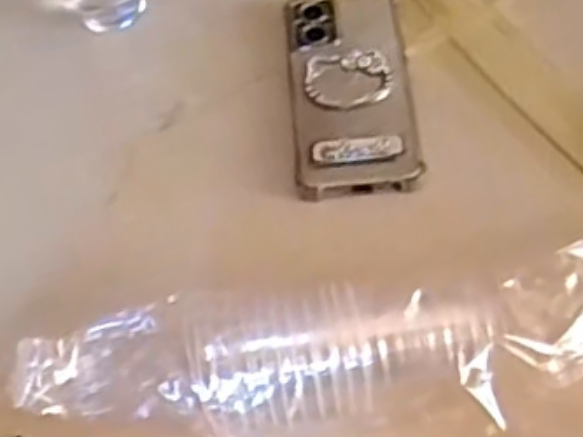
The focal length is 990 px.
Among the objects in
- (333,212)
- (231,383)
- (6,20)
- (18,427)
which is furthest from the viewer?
(6,20)

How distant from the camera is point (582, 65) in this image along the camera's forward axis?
622 mm

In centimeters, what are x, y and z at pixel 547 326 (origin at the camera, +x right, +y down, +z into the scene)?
(12.7, 5.3, 48.9)

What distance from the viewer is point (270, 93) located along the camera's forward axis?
0.632 meters

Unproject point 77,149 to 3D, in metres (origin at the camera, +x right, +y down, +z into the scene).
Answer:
(-0.133, -0.043, 0.618)

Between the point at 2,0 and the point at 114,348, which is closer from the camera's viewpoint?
the point at 114,348

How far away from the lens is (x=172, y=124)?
0.626 meters

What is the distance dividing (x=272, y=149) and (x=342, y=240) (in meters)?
0.077

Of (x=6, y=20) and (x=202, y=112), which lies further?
(x=6, y=20)

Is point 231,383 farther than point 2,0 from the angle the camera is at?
No

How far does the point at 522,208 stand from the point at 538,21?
15.0 centimetres

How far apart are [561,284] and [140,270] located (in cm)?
22.8

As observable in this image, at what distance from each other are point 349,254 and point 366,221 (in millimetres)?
24

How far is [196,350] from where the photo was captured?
0.462 m

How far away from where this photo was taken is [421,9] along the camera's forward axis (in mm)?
661

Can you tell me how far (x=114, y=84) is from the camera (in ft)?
2.138

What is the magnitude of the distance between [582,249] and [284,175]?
0.175 m

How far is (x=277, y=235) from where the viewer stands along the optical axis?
0.562m

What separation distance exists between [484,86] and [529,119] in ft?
0.121

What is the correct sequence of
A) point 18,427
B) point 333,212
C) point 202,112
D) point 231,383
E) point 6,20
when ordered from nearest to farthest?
1. point 231,383
2. point 18,427
3. point 333,212
4. point 202,112
5. point 6,20

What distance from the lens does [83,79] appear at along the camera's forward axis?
65.6cm

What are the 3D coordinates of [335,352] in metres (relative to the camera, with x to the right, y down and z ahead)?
(0.021, 0.063, 0.465)

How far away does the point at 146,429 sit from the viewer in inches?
19.90
